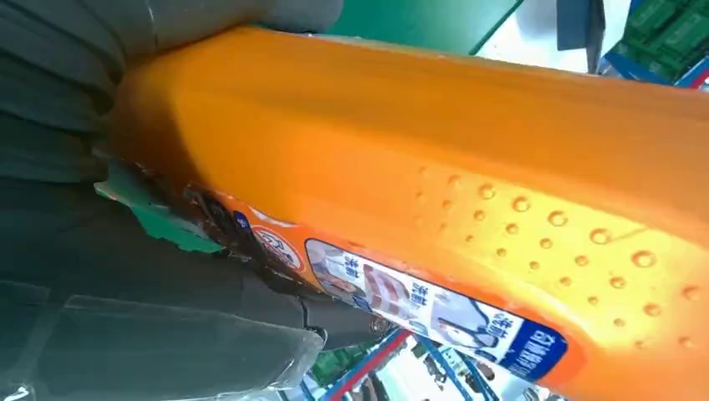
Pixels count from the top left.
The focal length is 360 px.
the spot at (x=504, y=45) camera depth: 741 millimetres.
